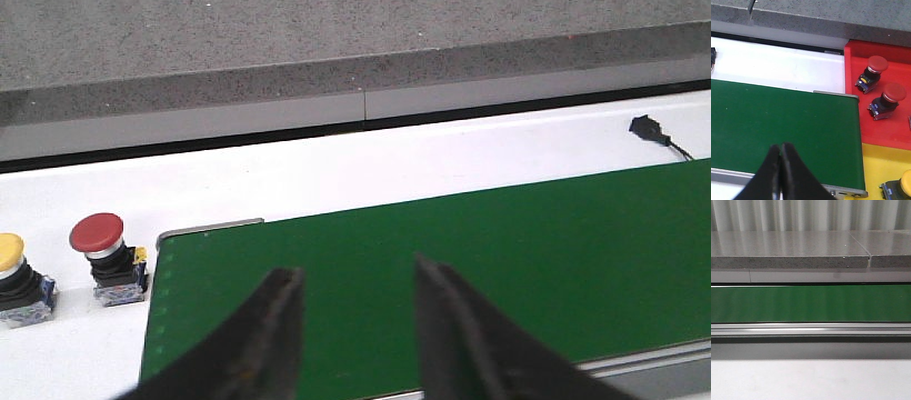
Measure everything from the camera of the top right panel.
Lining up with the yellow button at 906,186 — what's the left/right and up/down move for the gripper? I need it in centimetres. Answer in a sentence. Go 16 cm to the right and 13 cm down.
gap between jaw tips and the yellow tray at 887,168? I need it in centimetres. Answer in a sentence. It measures 32 cm.
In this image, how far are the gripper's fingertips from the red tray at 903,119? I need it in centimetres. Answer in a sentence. I estimate 39 cm.
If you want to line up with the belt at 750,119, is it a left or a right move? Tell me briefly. Left!
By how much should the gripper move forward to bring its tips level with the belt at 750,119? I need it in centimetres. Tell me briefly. Estimated 21 cm.
